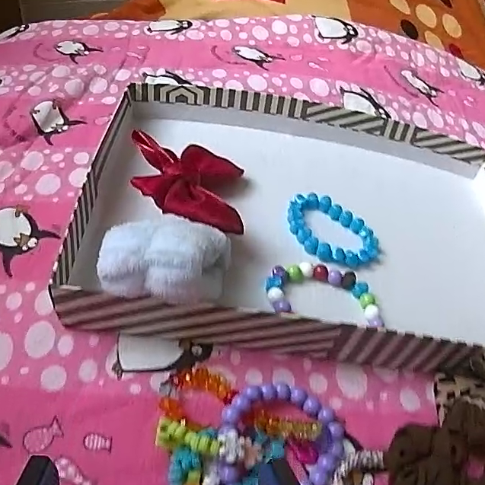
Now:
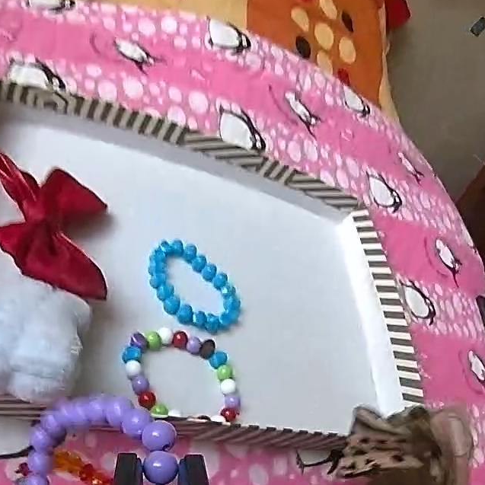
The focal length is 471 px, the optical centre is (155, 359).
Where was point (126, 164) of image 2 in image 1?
[259, 141]
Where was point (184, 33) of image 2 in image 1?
[295, 32]
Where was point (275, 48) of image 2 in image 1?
[381, 32]
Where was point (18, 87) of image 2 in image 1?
[150, 87]
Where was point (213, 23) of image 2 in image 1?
[319, 19]
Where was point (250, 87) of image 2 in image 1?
[366, 70]
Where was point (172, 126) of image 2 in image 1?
[293, 101]
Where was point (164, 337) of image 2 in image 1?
[305, 270]
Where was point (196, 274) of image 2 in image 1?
[333, 221]
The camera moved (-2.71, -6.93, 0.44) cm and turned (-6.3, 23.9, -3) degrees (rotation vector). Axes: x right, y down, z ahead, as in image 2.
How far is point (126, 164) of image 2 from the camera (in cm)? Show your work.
Same point in image 1: (259, 141)
Lens distortion: too large to triangulate
Depth ≈ 32.6 cm
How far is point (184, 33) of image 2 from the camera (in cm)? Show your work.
Same point in image 1: (295, 32)
Lens distortion: too large to triangulate
Depth ≈ 40.0 cm
